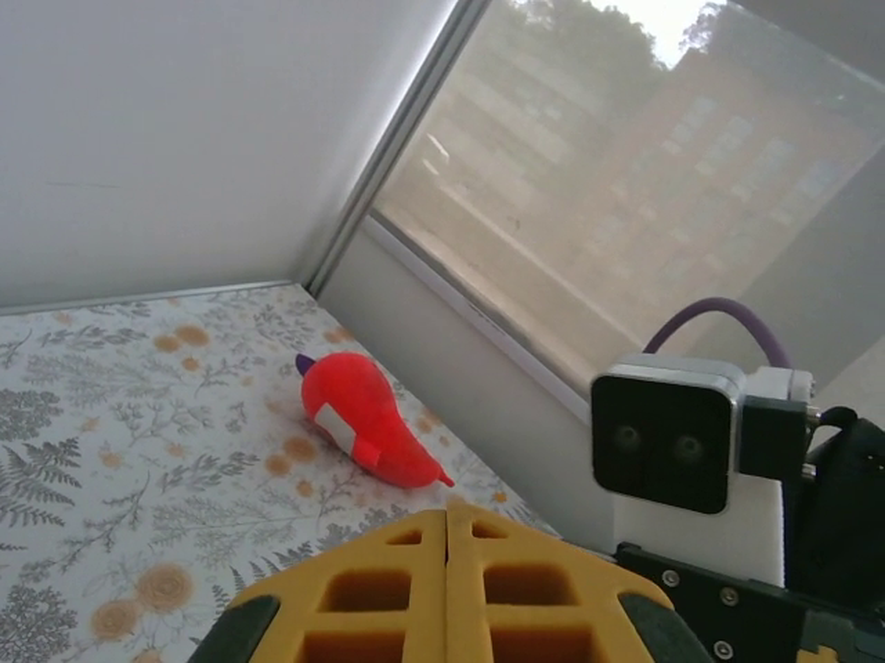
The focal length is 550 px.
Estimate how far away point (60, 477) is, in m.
0.45
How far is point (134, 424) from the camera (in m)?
0.53
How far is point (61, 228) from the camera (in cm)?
56.7
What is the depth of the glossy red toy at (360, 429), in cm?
63.5
